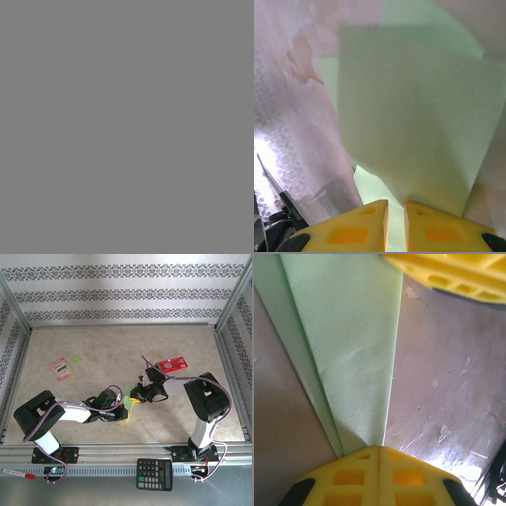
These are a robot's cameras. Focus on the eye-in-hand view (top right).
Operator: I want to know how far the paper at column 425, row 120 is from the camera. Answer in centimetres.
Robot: Approx. 6.5 cm.
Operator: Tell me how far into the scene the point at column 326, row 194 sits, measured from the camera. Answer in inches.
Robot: Approx. 8.3 in.
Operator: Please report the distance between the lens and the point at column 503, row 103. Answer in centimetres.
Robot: Approx. 4.7 cm.
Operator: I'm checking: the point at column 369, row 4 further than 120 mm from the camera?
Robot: Nope.
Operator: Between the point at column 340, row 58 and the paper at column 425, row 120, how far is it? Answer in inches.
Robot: Approx. 1.9 in.
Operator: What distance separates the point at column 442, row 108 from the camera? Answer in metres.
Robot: Approx. 0.059 m.
